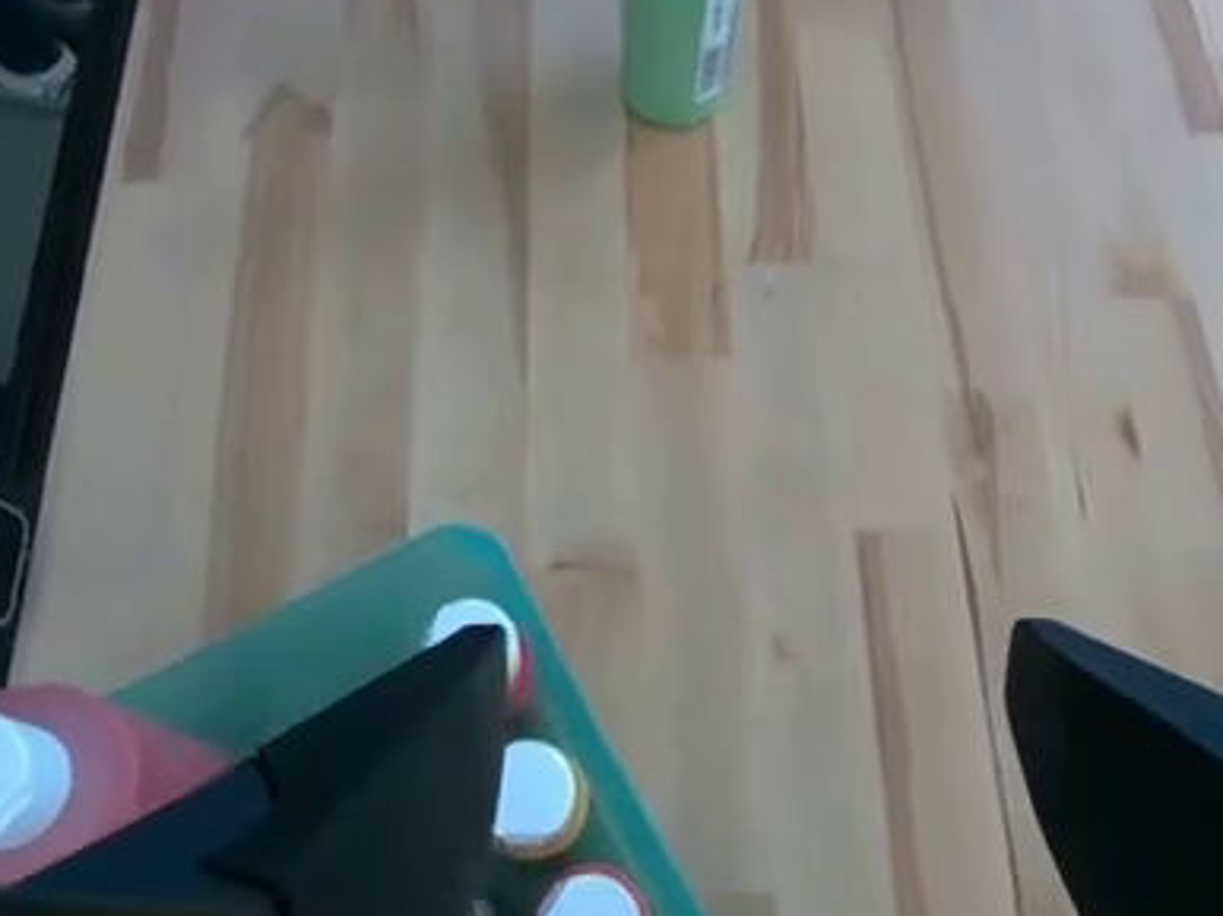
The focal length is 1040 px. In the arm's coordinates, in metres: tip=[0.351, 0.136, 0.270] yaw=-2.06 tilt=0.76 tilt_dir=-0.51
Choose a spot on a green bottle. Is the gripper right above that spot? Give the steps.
Green bottle: pixel (679, 1)
Spot straight below the gripper: (700, 859)
Gap right in the image ≈ -0.010 m
Gap up in the image ≈ 0.333 m
Image right, in the arm's axes = (cos(yaw), sin(yaw)) = (cos(-2.06), sin(-2.06)) = (-0.470, -0.883)
Image up, in the arm's axes = (-sin(yaw), cos(yaw)) = (0.883, -0.470)
Move = gap right · image right + gap up · image up = -0.010 · (-0.470, -0.883) + 0.333 · (0.883, -0.470) = (0.299, -0.148) m
New position = tip + move = (0.351, 0.136) + (0.299, -0.148) = (0.650, -0.012) m
Distance to move = √(0.299² + (-0.148)²) = 0.334 m
Lined up (within 0.02 m)? 0.334 ≥ 0.02, so no
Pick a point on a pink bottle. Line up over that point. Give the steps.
Pink bottle: pixel (26, 774)
Spot straight below the gripper: (700, 859)
Gap right in the image ≈ -0.143 m
Gap up in the image ≈ 0.003 m
Image right, in the arm's axes = (cos(yaw), sin(yaw)) = (cos(-2.06), sin(-2.06)) = (-0.470, -0.883)
Image up, in the arm's axes = (-sin(yaw), cos(yaw)) = (0.883, -0.470)
Move = gap right · image right + gap up · image up = -0.143 · (-0.470, -0.883) + 0.003 · (0.883, -0.470) = (0.070, 0.125) m
New position = tip + move = (0.351, 0.136) + (0.070, 0.125) = (0.421, 0.261) m
Distance to move = √(0.070² + 0.125²) = 0.143 m
Already lined up (within 0.02 m)? 0.143 ≥ 0.02, so no
